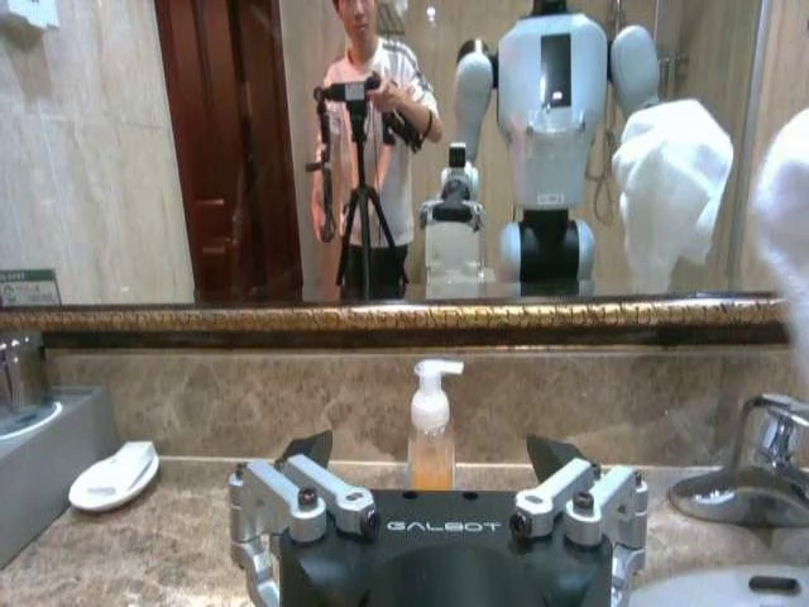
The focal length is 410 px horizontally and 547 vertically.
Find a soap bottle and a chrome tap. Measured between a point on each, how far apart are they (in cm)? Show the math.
Soap bottle: pixel (431, 445), depth ≈ 43.2 cm
Chrome tap: pixel (760, 490), depth ≈ 41.8 cm
Difference in the image plane ≈ 33.9 cm
Depth difference = 43.2 - 41.8 = 1.4 cm
Straight-line distance = √(difference in the image plane² + depth difference²) = √(33.9² + 1.4²) = 33.9 cm
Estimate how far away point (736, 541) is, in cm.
43.5
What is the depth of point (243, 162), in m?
1.752
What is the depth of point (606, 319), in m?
0.492
